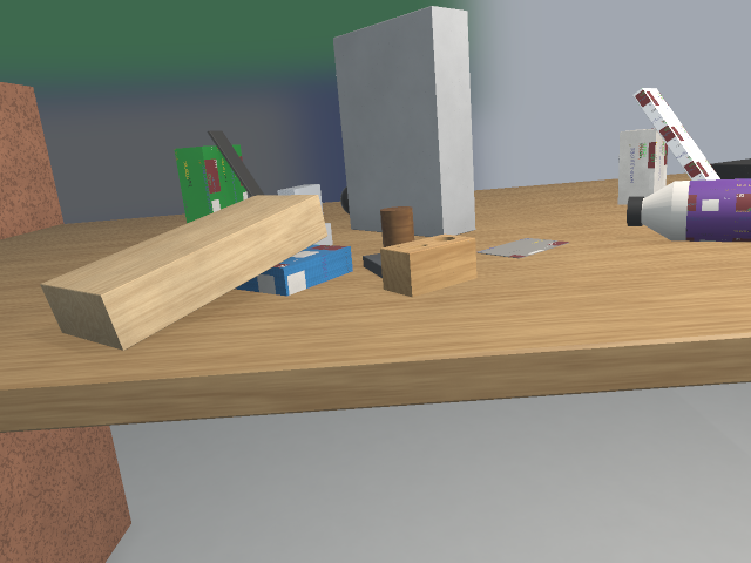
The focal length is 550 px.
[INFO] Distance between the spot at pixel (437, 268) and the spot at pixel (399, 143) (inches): 11
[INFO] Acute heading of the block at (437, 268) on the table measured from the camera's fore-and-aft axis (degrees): 55
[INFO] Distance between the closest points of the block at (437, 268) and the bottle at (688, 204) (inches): 7
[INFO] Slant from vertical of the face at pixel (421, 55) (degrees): 0
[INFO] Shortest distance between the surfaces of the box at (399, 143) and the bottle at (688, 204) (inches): 7
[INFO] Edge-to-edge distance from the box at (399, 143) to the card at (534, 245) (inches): 3
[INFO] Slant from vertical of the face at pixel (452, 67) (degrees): 0
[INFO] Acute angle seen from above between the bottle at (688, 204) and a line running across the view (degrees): 31
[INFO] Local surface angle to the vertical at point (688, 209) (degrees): 12
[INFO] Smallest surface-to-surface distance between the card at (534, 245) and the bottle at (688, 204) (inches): 2
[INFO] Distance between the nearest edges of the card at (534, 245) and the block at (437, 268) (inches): 3
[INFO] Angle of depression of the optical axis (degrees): 14
